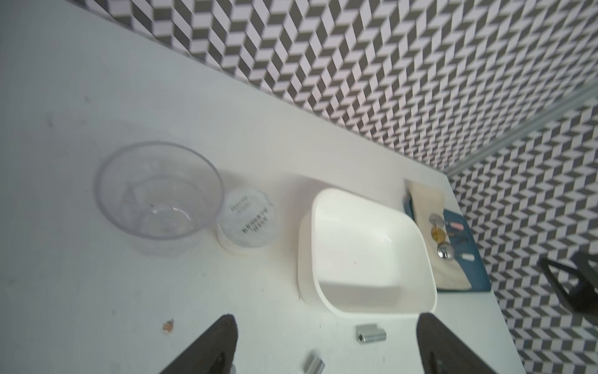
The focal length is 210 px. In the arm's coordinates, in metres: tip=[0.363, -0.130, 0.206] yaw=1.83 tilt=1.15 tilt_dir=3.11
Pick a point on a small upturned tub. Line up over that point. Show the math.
Small upturned tub: pixel (248, 223)
Spot straight below the gripper: (217, 333)
Offset right in the picture: about -0.003 m
Offset up in the picture: about 0.097 m
Picture right, in the arm's axes = (cos(yaw), sin(yaw)) = (cos(1.83), sin(1.83)) = (-0.256, 0.967)
Picture up, in the arm's axes = (-sin(yaw), cos(yaw)) = (-0.967, -0.256)
Move = offset right * picture right + offset up * picture up = -0.003 * (-0.256, 0.967) + 0.097 * (-0.967, -0.256) = (-0.093, -0.028) m
Goal = tip + move = (0.363, -0.130) + (-0.093, -0.028) = (0.270, -0.158) m
Length of the move = sqrt((-0.093)^2 + (-0.028)^2) = 0.097 m
Lined up already (within 0.02 m)? 0.097 >= 0.02, so no
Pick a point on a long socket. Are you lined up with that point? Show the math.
Long socket: pixel (371, 333)
Spot straight below the gripper: (217, 333)
Offset right in the picture: about 0.220 m
Offset up in the picture: about 0.006 m
Picture right, in the arm's axes = (cos(yaw), sin(yaw)) = (cos(1.83), sin(1.83)) = (-0.256, 0.967)
Picture up, in the arm's axes = (-sin(yaw), cos(yaw)) = (-0.967, -0.256)
Move = offset right * picture right + offset up * picture up = 0.220 * (-0.256, 0.967) + 0.006 * (-0.967, -0.256) = (-0.062, 0.211) m
Goal = tip + move = (0.363, -0.130) + (-0.062, 0.211) = (0.301, 0.081) m
Length of the move = sqrt((-0.062)^2 + 0.211^2) = 0.220 m
Lined up (within 0.02 m)? 0.220 >= 0.02, so no
